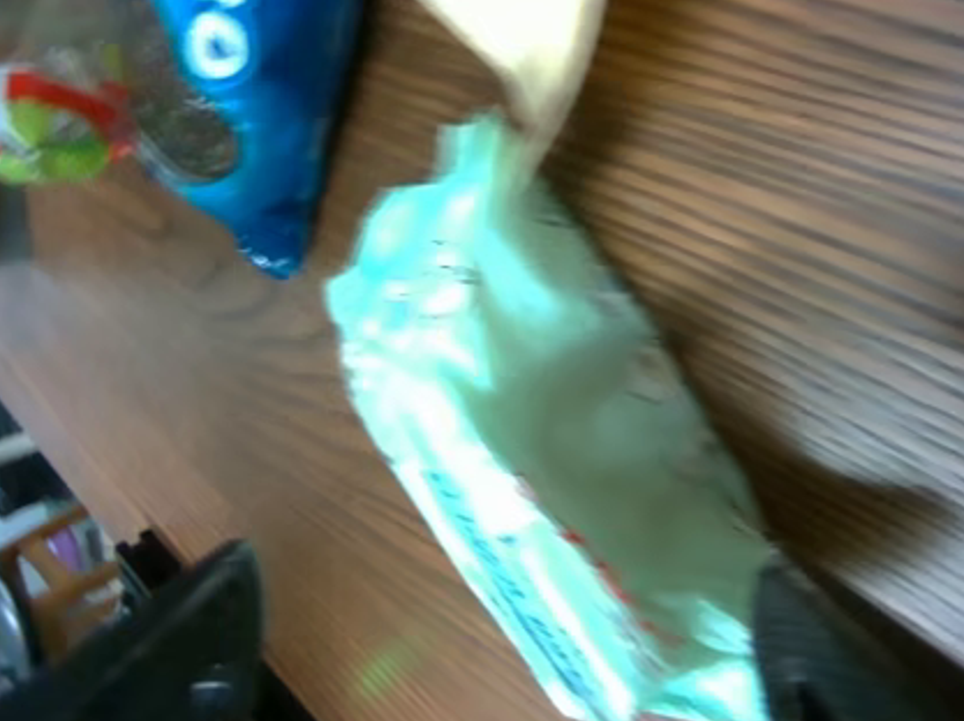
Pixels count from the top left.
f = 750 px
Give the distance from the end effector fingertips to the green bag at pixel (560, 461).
3.2 centimeters
